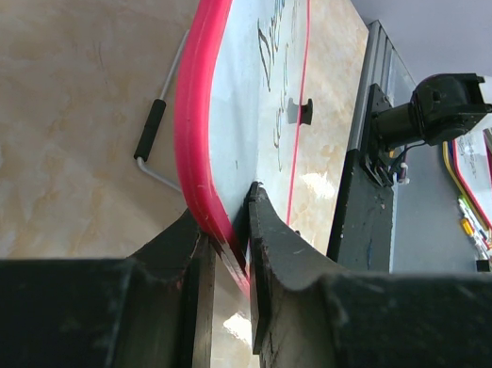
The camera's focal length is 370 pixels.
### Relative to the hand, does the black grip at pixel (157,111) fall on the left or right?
left

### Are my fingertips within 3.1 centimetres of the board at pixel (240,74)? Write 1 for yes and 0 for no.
0

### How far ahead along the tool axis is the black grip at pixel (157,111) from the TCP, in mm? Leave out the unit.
124

